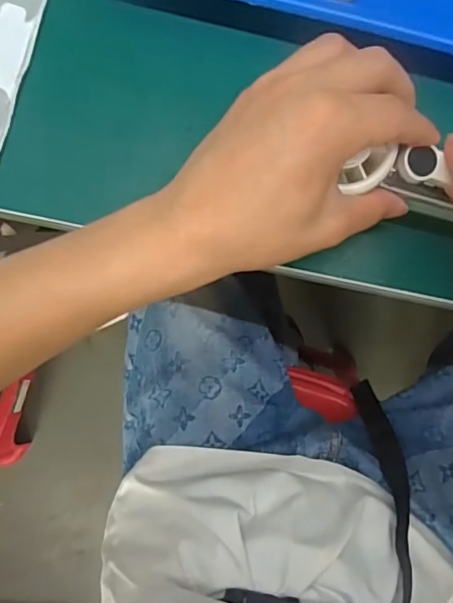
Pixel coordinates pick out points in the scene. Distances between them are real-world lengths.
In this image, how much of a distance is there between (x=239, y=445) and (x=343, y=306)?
0.60 m

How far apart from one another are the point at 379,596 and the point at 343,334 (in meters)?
0.67

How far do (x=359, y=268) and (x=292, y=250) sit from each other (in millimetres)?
86

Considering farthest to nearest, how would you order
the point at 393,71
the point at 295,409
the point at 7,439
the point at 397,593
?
the point at 7,439 → the point at 295,409 → the point at 397,593 → the point at 393,71

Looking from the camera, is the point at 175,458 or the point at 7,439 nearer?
the point at 175,458

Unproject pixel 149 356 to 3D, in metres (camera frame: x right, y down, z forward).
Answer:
(-0.075, 0.055, 0.491)

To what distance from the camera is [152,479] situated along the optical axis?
0.43 metres

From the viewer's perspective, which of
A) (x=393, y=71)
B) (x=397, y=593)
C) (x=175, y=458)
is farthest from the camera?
(x=175, y=458)

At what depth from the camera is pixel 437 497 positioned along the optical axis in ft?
1.45

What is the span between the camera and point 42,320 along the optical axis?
0.21 metres

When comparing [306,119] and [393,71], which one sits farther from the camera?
[393,71]

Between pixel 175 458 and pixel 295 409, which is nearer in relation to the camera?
pixel 175 458

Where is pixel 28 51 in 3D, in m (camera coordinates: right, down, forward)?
(-0.112, -0.143, 0.303)

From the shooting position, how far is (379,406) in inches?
20.50

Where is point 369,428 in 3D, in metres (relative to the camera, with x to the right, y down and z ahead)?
(0.148, 0.132, 0.495)

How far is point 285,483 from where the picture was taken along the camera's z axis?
425 mm

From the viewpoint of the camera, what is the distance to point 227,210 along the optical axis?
8.23 inches

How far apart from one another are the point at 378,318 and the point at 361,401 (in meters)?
0.47

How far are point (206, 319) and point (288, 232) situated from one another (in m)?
0.28

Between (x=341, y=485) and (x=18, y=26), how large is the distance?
1.416 ft

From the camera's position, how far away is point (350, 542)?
39.7 cm

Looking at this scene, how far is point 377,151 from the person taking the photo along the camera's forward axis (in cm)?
24.1

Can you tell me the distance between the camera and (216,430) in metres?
0.47
